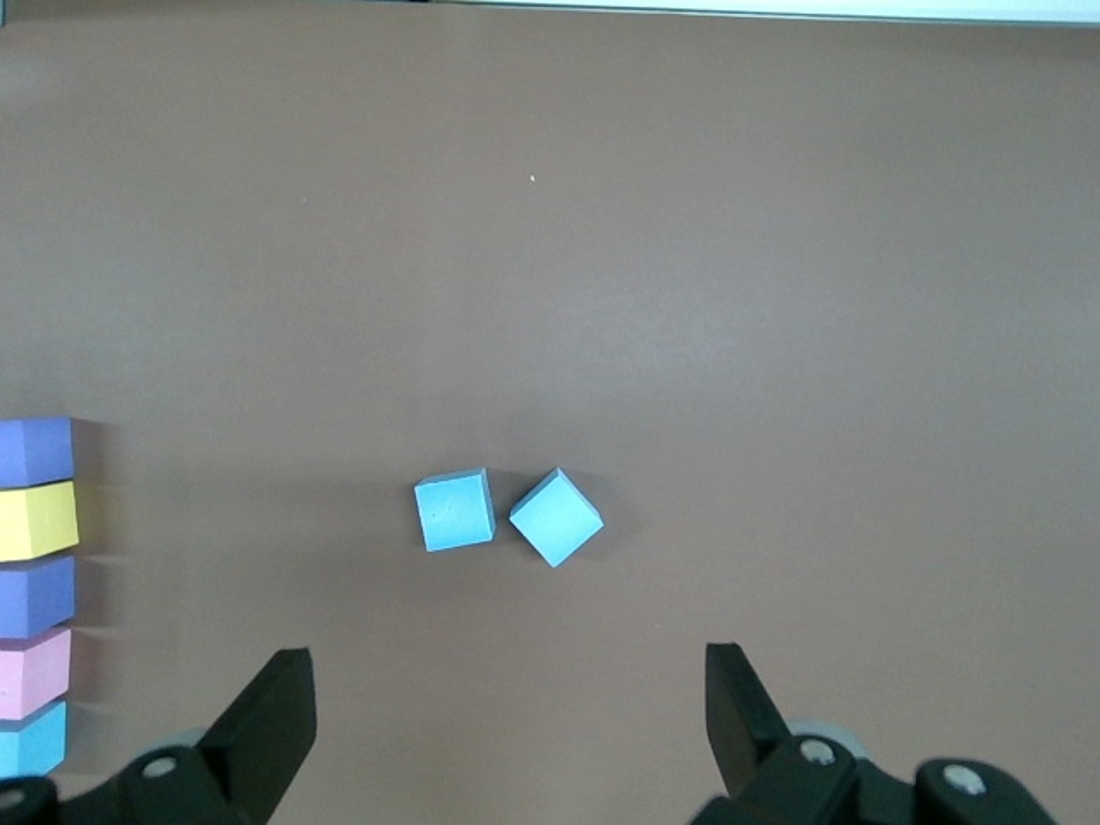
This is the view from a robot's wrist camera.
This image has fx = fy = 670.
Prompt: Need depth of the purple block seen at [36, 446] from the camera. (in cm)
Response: ~60 centimetres.

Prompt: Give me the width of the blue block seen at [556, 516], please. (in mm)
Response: ~62 millimetres.

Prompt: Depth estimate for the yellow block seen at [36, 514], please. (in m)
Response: ~0.60 metres.

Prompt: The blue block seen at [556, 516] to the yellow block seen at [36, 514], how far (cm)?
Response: ~47 centimetres.

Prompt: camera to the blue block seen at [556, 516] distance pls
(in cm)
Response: ~60 centimetres.

